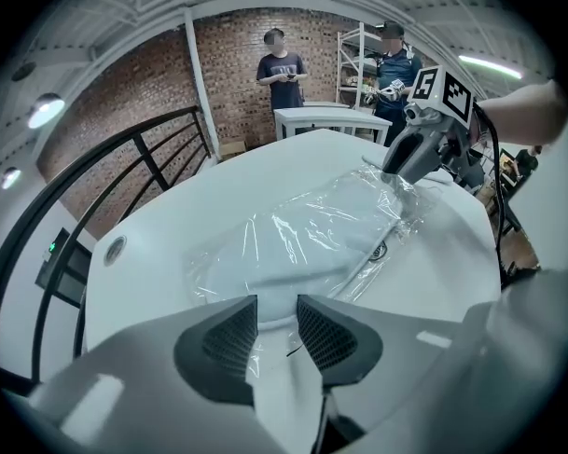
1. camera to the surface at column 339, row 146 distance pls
roughly 13.6 inches
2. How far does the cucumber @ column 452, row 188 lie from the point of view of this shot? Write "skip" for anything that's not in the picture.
skip
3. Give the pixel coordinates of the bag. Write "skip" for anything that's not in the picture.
column 307, row 240
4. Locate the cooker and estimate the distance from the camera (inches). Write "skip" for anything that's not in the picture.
skip
